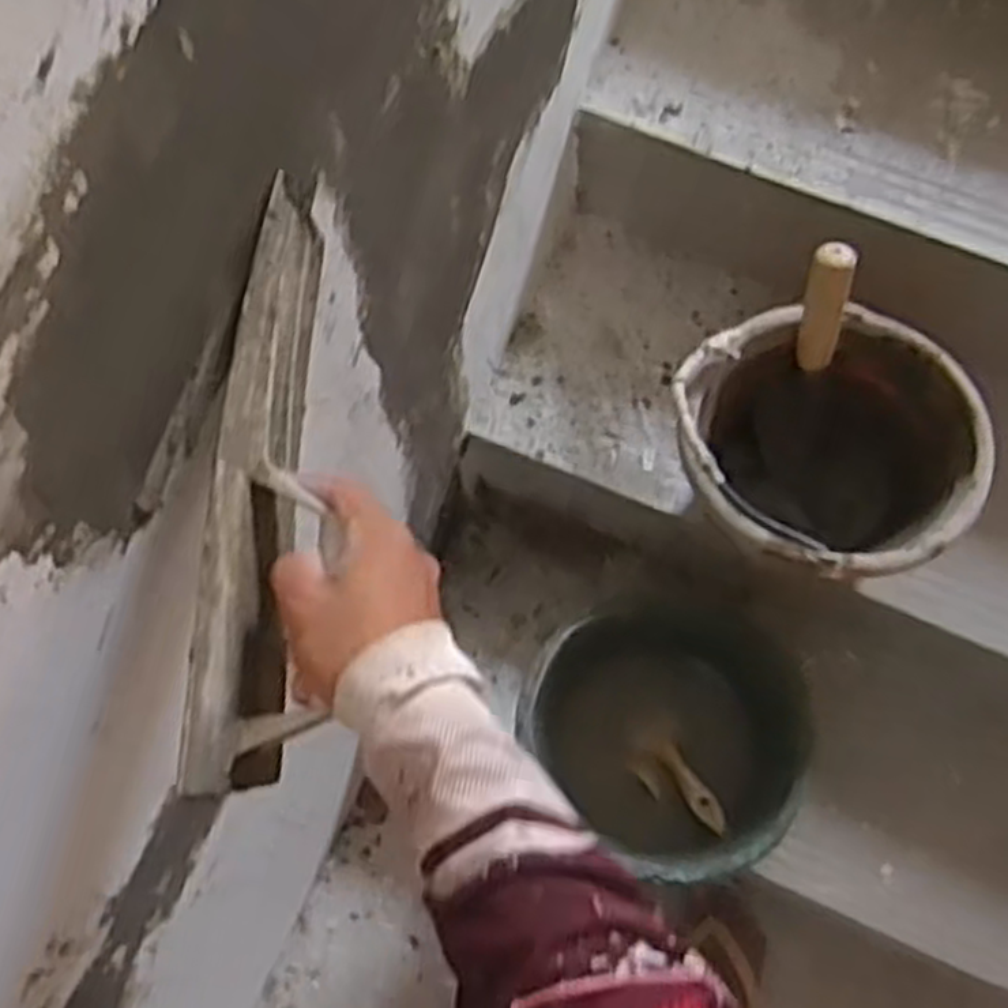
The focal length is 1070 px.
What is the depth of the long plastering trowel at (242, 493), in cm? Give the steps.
Edges: (281, 169), (214, 794)
Actual size ≈ 31.6 cm
Size in pixels = √((281 - 214)² + (794 - 169)²) = 629 px
Depth = focal length × actual size / size in pixels = 1070 × 31.6 / 629 = 53.8 cm
